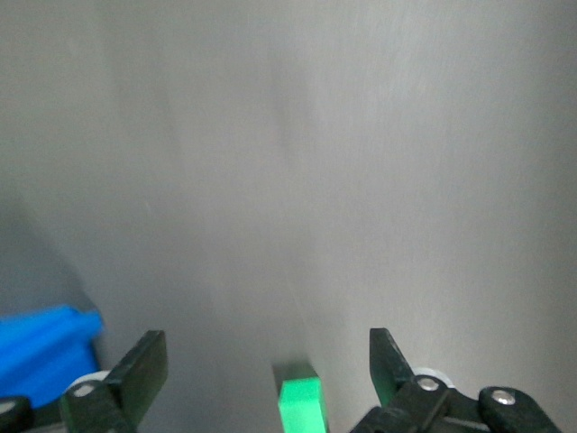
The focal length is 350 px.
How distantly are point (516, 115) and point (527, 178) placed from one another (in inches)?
2.05

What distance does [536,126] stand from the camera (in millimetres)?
278

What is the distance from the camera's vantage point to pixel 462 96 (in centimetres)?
28.1

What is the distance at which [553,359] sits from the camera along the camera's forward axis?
30.1 cm

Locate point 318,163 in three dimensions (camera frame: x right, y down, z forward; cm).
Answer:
(2.3, -4.9, 30.0)

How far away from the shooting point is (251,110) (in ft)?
0.984

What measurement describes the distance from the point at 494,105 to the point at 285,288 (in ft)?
0.763

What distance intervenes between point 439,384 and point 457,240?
0.718ft

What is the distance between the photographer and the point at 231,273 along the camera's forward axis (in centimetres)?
32.1

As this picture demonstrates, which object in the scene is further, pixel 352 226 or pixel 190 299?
pixel 190 299

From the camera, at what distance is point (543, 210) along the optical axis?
28.6cm

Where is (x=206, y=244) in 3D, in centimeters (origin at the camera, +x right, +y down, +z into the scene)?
(-7.8, 2.2, 32.0)

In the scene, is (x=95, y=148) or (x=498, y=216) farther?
(x=95, y=148)

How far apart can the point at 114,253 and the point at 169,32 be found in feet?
0.674

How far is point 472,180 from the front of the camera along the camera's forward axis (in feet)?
0.948

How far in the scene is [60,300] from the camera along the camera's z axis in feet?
1.121

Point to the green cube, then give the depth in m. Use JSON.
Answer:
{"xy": [300, 405], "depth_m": 0.289}

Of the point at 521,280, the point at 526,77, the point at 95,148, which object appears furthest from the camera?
the point at 95,148
